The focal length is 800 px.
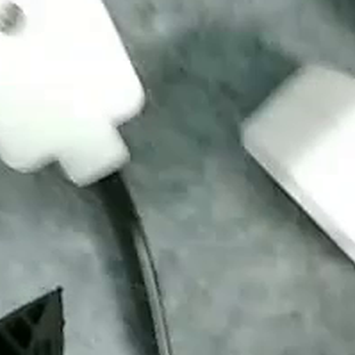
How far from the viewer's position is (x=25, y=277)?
159 millimetres

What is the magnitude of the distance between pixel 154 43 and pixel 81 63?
0.065 ft

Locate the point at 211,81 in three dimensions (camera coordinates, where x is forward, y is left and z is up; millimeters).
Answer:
(155, -6, 18)

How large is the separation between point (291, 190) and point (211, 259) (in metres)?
0.025

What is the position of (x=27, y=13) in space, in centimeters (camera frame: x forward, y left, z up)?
(13.5, 2.5, 2.8)

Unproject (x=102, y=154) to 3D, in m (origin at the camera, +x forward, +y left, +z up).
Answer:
(0.145, 0.014, 0.004)

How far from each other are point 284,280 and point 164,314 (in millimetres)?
25

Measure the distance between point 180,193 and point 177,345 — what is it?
31mm

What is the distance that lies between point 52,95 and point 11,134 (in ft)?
0.033

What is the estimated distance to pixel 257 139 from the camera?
0.151 m

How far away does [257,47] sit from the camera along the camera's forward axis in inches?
6.08

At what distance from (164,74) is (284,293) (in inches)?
1.96

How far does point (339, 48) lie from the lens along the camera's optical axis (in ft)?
0.510

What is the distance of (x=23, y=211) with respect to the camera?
0.156 meters

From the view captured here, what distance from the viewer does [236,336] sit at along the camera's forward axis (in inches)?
6.45

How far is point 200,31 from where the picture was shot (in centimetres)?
15.3

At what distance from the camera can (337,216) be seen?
14.2 centimetres

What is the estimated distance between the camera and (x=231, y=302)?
16.2 centimetres
